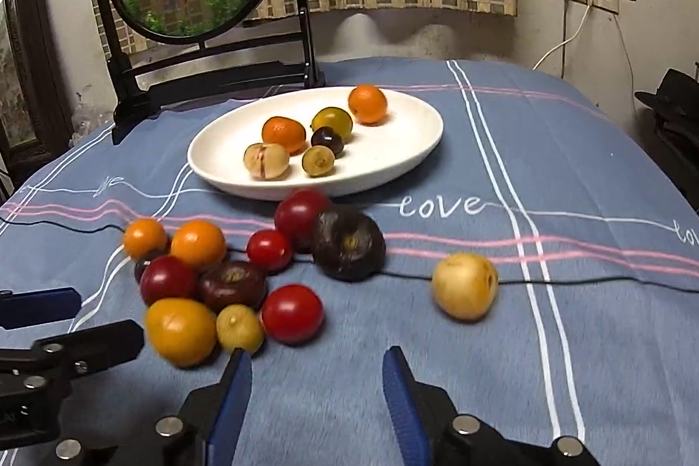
Sharing only one half of the picture, right or left, which half would mostly leave out the pale yellow round fruit seen at (466, 281)?
=> left
If the image were rotated by 180 degrees, would the red tomato seen at (293, 309) lie to the right or left of the pale yellow round fruit seen at (466, 281)?
=> right
